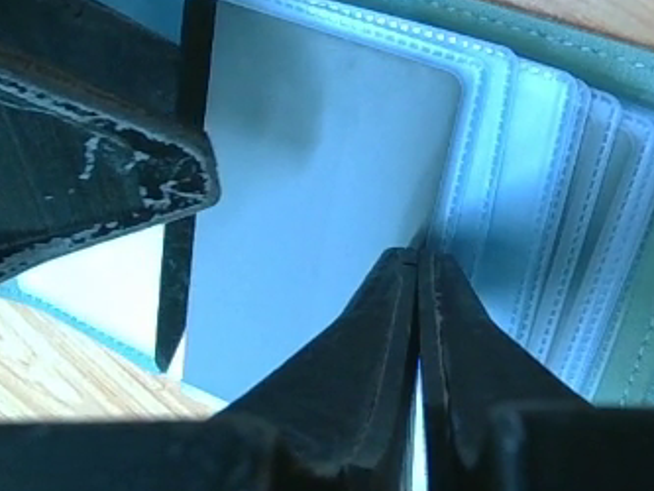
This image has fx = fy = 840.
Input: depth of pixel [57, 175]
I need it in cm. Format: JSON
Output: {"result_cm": 13.1}
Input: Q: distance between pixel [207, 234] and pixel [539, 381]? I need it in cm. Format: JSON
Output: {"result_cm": 10.0}
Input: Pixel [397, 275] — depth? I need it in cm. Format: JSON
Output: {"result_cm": 12.6}
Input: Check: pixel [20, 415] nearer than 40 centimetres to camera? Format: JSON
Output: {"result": true}
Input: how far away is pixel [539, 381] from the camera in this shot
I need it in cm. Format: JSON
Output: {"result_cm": 8.7}
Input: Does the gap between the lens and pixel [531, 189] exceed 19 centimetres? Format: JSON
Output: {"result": false}
